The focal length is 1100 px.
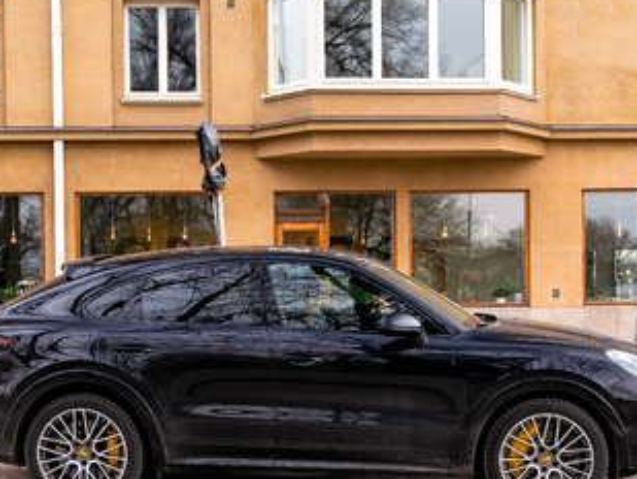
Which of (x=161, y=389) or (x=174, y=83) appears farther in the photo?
(x=174, y=83)

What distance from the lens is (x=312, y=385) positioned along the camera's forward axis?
6.78 m

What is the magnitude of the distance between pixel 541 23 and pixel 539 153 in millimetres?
2428

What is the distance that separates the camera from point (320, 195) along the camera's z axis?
20534 mm

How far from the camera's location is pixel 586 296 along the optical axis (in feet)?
68.2

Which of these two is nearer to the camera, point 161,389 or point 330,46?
point 161,389

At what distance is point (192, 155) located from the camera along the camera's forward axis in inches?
806

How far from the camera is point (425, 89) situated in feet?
64.1

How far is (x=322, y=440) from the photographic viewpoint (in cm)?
677

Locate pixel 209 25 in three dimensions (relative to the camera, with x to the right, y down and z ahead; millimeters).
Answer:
(-2030, -3945, 20682)

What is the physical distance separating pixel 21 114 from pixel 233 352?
48.4 ft

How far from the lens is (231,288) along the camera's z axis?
712cm

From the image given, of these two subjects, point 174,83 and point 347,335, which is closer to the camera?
point 347,335

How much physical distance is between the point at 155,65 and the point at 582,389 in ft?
50.5

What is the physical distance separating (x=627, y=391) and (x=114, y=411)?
321cm

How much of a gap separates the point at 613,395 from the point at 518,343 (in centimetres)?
65

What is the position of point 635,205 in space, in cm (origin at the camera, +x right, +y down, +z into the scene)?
(602, -64, 2095)

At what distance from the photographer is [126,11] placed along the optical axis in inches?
820

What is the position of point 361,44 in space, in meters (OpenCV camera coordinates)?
(0.77, -3.45, 19.79)

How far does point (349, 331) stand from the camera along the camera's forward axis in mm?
6903

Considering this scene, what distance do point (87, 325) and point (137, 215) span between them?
13704mm
